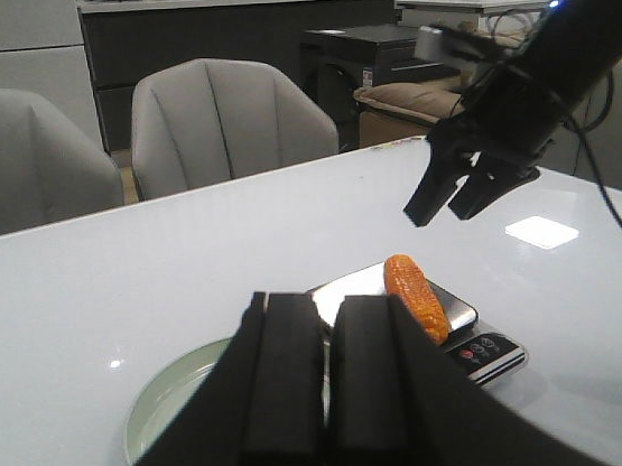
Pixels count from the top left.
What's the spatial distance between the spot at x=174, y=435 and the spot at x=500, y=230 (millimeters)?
~766 mm.
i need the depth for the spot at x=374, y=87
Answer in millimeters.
~2022 mm.
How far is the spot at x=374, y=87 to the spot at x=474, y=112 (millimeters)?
~1687 mm.
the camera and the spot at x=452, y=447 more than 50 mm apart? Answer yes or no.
Yes.
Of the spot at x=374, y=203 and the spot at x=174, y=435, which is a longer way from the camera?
The spot at x=374, y=203.
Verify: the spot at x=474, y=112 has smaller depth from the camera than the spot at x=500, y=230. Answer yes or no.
Yes.
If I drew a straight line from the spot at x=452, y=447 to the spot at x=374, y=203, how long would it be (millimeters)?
~825 mm.
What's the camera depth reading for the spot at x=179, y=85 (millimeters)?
~1232 mm.
